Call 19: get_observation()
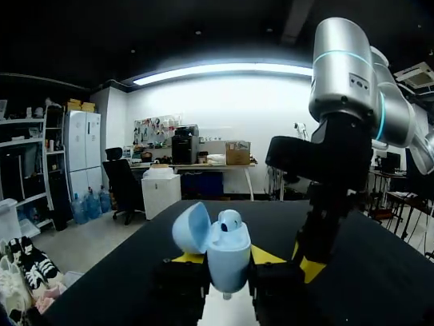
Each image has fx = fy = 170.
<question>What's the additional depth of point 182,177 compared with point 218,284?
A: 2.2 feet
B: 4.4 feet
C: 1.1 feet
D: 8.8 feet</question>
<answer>D: 8.8 feet</answer>
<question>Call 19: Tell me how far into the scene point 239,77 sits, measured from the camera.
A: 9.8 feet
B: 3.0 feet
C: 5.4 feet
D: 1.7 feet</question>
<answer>A: 9.8 feet</answer>
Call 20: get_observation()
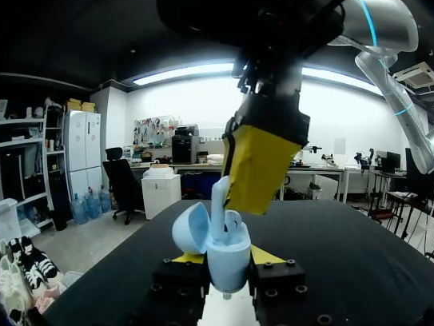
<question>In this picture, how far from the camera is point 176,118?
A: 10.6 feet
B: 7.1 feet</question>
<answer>A: 10.6 feet</answer>
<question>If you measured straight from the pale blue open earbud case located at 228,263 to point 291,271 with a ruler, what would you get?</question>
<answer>0.1 feet</answer>
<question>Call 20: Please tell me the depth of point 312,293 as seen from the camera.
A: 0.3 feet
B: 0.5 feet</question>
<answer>B: 0.5 feet</answer>
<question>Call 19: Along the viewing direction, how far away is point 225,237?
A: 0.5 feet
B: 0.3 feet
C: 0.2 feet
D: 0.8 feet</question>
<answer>B: 0.3 feet</answer>
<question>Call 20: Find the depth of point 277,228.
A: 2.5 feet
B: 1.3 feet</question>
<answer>B: 1.3 feet</answer>
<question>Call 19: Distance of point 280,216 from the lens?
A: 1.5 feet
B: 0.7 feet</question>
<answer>A: 1.5 feet</answer>
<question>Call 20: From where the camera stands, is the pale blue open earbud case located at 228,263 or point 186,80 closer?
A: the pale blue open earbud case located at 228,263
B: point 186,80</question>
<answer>A: the pale blue open earbud case located at 228,263</answer>
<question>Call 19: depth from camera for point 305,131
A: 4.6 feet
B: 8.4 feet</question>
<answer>B: 8.4 feet</answer>
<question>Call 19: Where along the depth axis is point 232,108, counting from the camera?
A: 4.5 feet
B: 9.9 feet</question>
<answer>B: 9.9 feet</answer>
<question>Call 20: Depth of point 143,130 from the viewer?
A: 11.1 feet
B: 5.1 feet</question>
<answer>A: 11.1 feet</answer>
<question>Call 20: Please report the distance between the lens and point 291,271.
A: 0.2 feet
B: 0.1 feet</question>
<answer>A: 0.2 feet</answer>
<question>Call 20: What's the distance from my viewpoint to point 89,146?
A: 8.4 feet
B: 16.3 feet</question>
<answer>A: 8.4 feet</answer>
